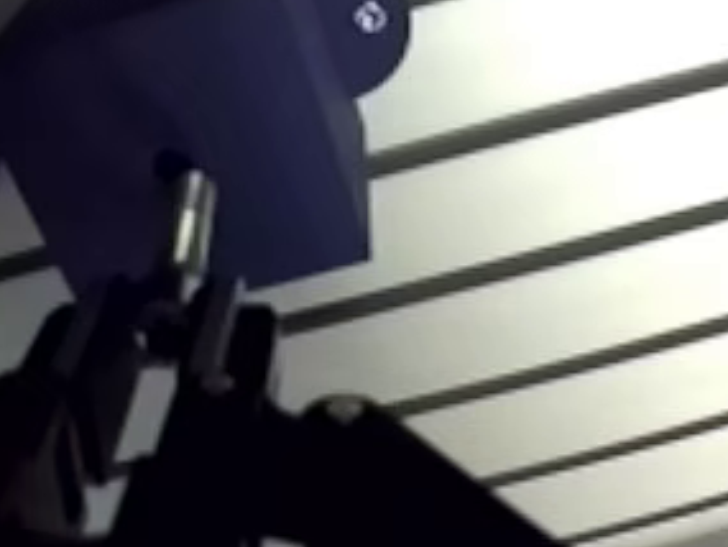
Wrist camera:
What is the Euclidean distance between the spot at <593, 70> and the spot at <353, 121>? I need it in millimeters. 79mm
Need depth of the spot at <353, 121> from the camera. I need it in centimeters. 25cm
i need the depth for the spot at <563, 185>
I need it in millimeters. 305mm
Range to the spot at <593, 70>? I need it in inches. 11in
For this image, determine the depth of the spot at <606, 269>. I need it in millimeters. 324mm
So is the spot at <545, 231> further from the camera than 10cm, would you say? Yes
